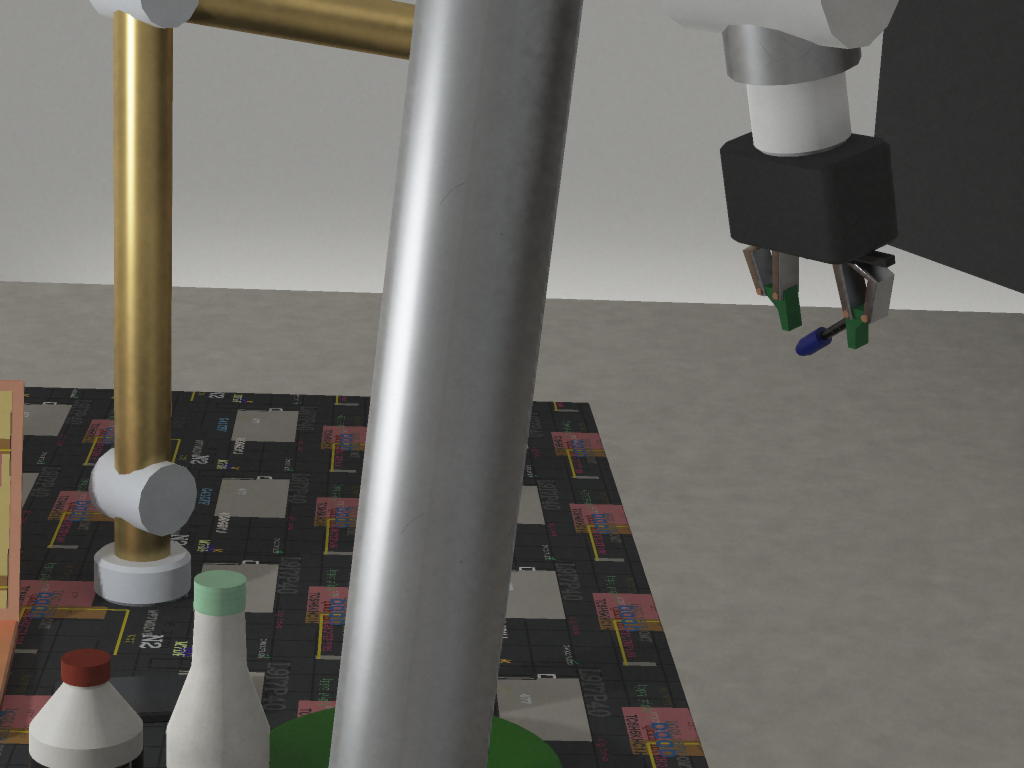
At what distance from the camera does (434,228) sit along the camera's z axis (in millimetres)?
1057

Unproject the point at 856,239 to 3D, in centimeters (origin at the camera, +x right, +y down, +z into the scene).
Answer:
(20.4, -8.6, 132.3)

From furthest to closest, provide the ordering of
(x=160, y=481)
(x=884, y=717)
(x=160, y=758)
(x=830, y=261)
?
(x=884, y=717) → (x=160, y=481) → (x=160, y=758) → (x=830, y=261)

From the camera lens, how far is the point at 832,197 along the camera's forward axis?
1308 millimetres

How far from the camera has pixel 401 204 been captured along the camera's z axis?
3.516ft

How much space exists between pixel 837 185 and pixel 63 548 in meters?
0.947

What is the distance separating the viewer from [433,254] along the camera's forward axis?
105.8 cm

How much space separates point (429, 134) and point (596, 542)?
106.3cm

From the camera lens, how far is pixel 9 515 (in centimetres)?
180.4

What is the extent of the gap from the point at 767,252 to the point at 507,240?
0.398 m

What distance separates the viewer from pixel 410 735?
3.588ft

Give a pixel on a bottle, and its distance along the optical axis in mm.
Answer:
(86, 719), 1359 mm

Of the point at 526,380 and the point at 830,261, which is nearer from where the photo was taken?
the point at 526,380

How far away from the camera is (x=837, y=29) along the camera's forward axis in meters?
1.263

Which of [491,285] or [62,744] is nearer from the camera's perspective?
[491,285]

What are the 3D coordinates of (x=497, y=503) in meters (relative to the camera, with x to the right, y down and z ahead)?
(-0.007, 0.058, 1.085)

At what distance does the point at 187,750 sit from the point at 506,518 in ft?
0.985

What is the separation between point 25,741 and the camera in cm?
160.2
